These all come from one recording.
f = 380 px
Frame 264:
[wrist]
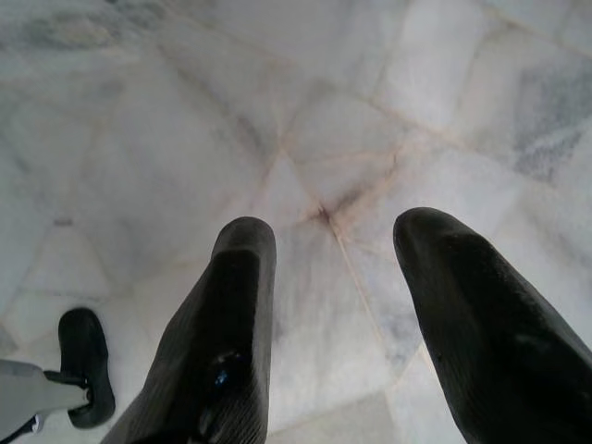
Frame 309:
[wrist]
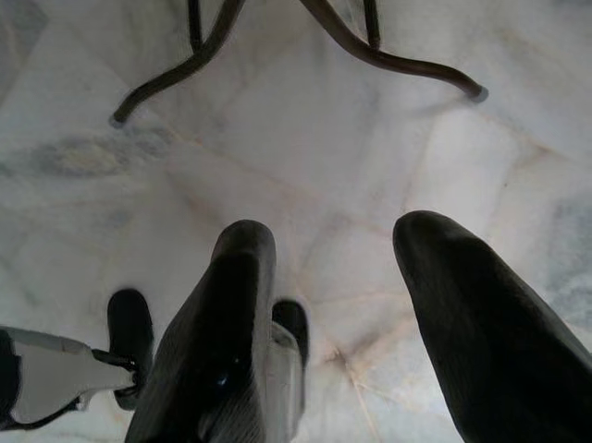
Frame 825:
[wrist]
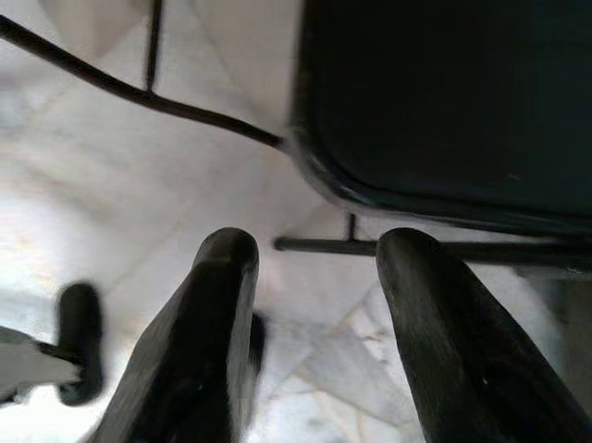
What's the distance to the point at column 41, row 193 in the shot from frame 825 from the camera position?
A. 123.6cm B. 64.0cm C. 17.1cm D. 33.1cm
B.
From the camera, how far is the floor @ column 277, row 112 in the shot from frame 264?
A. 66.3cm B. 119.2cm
A.
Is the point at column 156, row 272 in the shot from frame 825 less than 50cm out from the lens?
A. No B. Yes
A.
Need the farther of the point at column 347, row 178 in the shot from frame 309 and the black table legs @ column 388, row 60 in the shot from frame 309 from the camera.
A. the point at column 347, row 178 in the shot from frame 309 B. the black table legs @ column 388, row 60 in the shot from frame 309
A.
